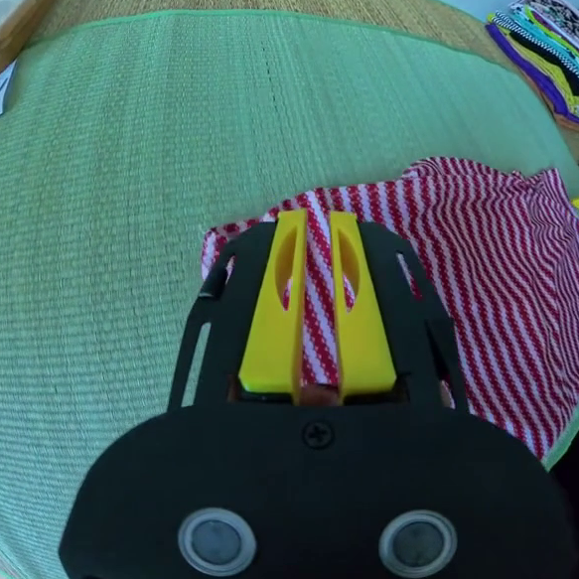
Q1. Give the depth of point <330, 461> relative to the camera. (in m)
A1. Maybe 0.051 meters.

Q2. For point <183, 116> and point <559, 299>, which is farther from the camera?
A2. Point <559, 299> is further away.

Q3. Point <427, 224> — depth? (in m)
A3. I'd estimate 0.284 meters.

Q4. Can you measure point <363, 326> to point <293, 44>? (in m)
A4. About 0.433 meters.

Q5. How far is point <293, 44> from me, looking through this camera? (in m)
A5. The camera is 0.306 meters from point <293, 44>.

